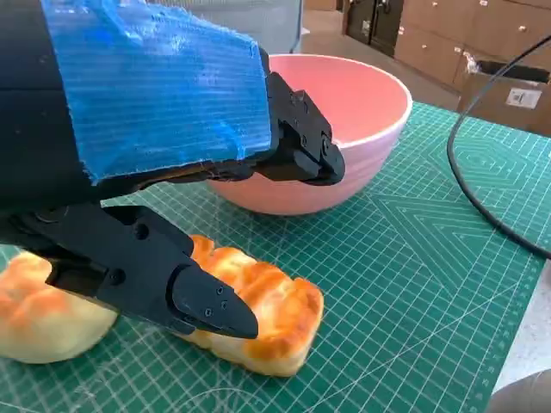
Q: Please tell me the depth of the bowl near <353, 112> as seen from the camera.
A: 32.9 cm
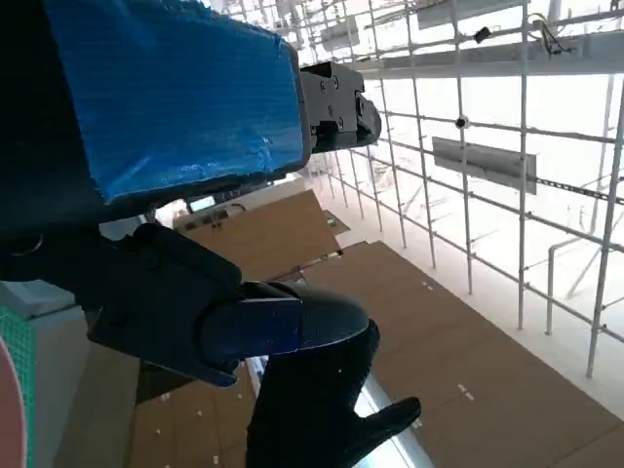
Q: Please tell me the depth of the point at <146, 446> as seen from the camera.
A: 218.4 cm
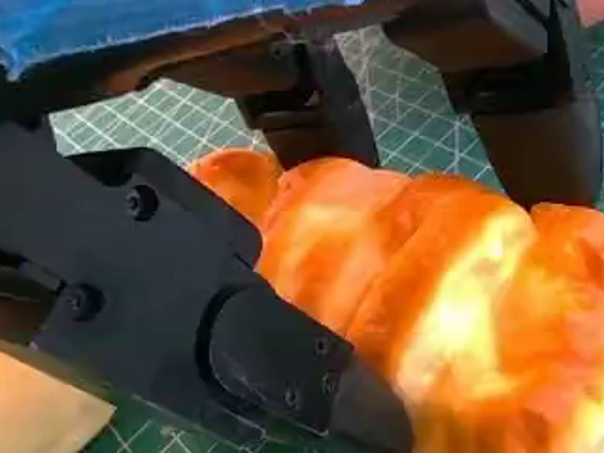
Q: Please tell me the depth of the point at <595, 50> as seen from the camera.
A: 21.4 cm
